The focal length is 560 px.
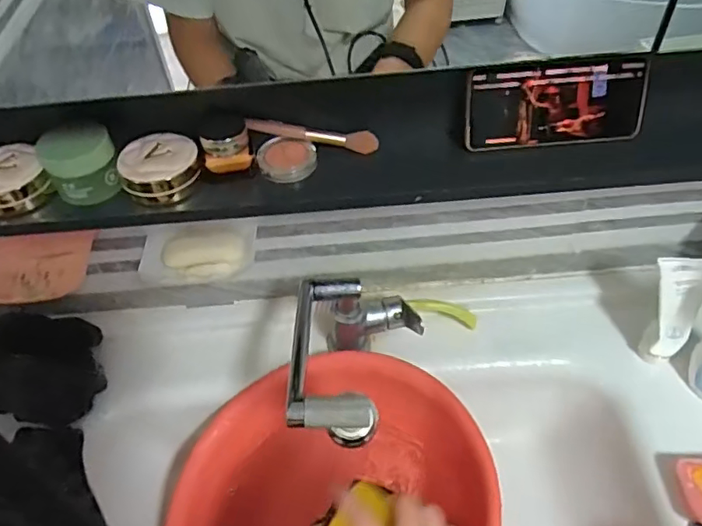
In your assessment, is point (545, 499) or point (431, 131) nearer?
point (431, 131)

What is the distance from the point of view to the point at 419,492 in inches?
27.61

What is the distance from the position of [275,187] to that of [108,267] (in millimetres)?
307

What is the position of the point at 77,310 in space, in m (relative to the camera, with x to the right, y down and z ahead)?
(-0.379, 0.066, 0.775)

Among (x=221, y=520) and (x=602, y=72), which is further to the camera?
(x=221, y=520)

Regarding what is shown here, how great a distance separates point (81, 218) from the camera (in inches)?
21.48

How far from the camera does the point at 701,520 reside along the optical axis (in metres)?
0.575

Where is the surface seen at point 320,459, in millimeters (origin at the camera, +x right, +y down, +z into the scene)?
(-41, 263, 748)

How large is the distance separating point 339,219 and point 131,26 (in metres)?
2.013

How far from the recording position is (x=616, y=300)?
0.794 m

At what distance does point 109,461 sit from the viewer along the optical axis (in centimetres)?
71.6

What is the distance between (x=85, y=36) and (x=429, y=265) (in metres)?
1.649

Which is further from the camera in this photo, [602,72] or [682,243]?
[682,243]

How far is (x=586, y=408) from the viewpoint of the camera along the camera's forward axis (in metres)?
0.725

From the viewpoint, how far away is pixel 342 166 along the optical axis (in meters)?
0.557

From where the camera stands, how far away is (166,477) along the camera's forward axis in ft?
2.470

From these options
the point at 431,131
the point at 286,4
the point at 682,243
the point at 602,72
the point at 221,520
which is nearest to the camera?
the point at 602,72

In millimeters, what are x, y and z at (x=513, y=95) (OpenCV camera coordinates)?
(151, -156, 520)

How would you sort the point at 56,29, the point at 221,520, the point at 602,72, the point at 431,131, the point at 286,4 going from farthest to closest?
1. the point at 56,29
2. the point at 286,4
3. the point at 221,520
4. the point at 431,131
5. the point at 602,72

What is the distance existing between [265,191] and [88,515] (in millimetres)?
420

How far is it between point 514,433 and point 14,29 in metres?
1.491

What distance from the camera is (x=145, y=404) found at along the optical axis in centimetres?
75.1

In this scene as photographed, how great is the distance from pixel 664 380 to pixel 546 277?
195 millimetres
